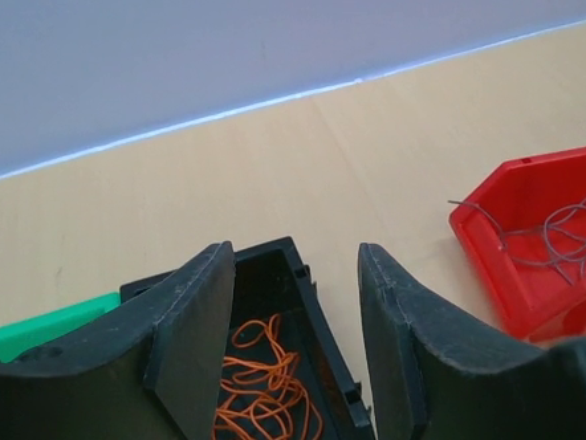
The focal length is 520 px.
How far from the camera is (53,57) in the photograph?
19.49 inches

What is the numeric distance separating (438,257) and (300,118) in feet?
0.765

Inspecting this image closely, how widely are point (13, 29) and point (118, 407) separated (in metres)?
0.502

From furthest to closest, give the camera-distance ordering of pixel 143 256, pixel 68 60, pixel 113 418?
1. pixel 68 60
2. pixel 143 256
3. pixel 113 418

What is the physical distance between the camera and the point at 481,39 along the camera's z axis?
624 mm

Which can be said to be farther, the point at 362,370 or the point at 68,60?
the point at 68,60

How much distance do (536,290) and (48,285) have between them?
15.92 inches

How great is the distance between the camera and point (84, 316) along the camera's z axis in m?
0.341

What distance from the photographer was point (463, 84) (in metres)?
0.582

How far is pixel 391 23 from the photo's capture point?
22.54 inches

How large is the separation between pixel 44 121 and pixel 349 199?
0.326 metres

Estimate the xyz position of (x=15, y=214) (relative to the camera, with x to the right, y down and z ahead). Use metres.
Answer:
(-0.275, -0.006, 0.524)

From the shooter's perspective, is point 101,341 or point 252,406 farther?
point 252,406

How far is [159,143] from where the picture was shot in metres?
0.571

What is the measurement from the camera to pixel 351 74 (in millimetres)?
608

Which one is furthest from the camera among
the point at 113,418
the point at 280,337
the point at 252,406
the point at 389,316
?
the point at 280,337

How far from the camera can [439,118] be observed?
1.791 ft

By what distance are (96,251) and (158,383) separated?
16.89 inches

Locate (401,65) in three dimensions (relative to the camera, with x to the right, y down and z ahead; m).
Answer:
(0.132, -0.188, 0.617)

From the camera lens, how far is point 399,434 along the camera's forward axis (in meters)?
0.079

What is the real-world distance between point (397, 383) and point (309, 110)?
20.60 inches

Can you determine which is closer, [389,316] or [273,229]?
[389,316]

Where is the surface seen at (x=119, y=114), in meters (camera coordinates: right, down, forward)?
(-0.186, -0.114, 0.561)
